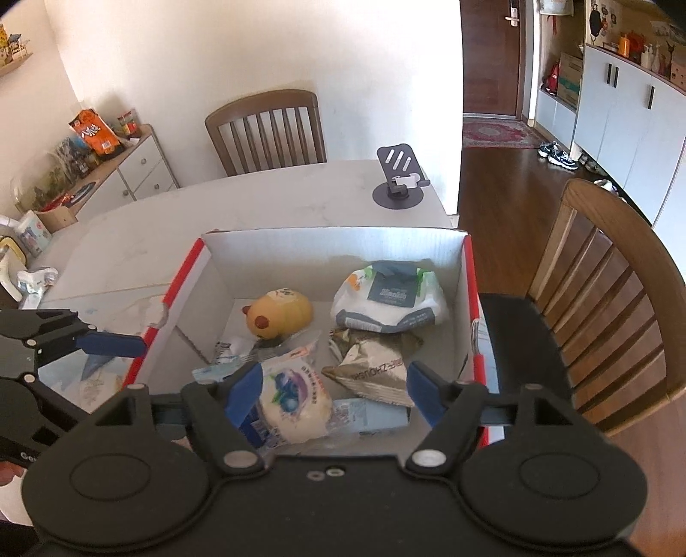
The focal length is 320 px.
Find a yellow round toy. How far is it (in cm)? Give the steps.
Pixel: (279, 315)
Opposite edges: (249, 329), (308, 299)
Apparent span = √((308 − 249)² + (329 − 299)²) = 66 px
True span ≈ 6.9 cm
Depth = focal length × true span ÷ apparent span = 320 × 6.9 ÷ 66 = 33.5 cm
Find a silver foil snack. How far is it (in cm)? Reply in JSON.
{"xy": [373, 369], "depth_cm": 26.1}
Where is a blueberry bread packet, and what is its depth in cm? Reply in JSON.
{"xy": [296, 405], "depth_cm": 23.5}
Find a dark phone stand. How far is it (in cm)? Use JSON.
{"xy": [401, 180], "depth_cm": 44.4}
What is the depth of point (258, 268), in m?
0.36
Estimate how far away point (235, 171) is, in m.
1.25
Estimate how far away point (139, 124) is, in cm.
107.7
